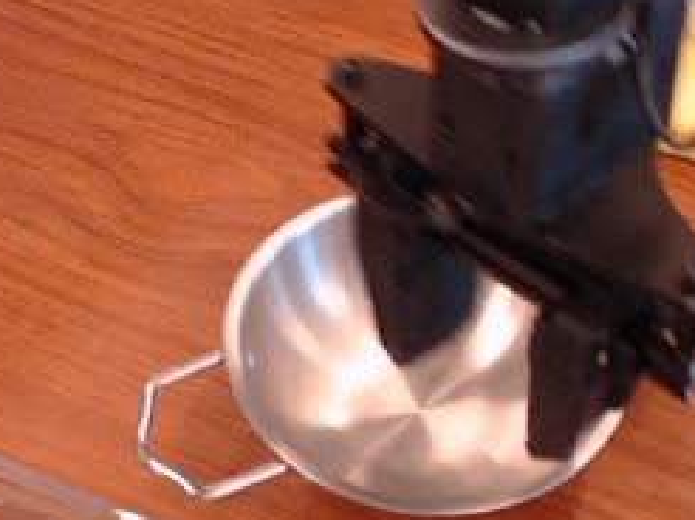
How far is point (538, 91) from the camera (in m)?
0.31
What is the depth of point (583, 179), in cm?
33.5
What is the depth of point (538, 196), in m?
0.33
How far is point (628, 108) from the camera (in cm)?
33.4
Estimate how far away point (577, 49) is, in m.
0.30
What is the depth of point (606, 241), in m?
0.33
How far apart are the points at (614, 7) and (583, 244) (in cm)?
4.8
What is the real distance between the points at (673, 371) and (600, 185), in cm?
3.9
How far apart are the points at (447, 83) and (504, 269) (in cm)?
5.0
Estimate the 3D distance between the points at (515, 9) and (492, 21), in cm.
0.7
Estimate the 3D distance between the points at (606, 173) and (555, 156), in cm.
2.3
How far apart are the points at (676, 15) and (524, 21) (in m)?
0.04
